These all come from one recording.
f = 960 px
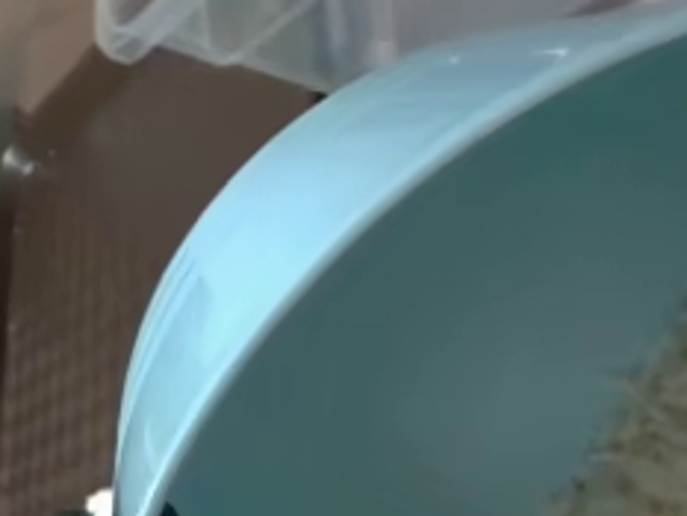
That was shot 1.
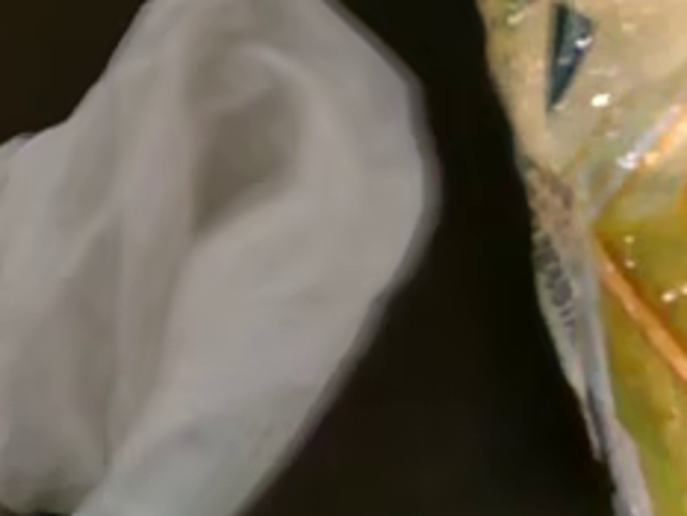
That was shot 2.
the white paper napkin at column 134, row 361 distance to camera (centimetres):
9
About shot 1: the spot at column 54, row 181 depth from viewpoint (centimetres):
53
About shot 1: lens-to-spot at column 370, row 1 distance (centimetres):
26
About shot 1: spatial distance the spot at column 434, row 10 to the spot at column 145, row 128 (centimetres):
22
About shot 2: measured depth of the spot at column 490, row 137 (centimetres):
9
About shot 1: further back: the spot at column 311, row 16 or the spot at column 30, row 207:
spot at column 30, row 207
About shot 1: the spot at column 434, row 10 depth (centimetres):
27
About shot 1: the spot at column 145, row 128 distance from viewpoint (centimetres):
45
